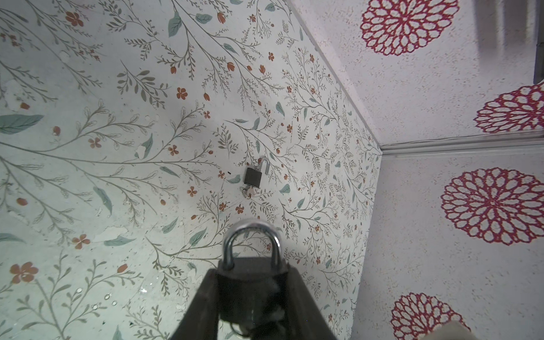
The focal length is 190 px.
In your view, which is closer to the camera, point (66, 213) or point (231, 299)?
point (231, 299)

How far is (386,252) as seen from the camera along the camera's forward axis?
701 millimetres

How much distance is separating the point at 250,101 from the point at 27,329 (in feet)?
1.257

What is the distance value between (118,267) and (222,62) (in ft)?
1.032

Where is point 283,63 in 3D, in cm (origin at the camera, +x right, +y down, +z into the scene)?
(2.2, -21.7, 42.4)

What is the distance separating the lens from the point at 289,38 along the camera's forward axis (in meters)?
0.440

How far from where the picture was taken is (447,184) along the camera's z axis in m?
0.685

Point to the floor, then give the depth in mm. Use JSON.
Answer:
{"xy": [112, 146], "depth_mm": 216}

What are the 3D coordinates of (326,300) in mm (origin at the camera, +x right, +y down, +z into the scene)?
(140, 319, 528)

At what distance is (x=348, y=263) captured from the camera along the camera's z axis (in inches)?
24.10

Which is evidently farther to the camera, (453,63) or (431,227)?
(431,227)

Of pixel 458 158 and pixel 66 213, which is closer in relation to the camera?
pixel 66 213

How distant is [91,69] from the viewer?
0.665 feet

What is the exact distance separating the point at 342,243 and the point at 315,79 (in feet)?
1.423

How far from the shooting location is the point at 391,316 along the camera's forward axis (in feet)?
2.057

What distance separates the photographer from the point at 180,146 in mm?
271

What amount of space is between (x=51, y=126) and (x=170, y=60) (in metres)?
0.158

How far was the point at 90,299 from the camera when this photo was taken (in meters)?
0.201
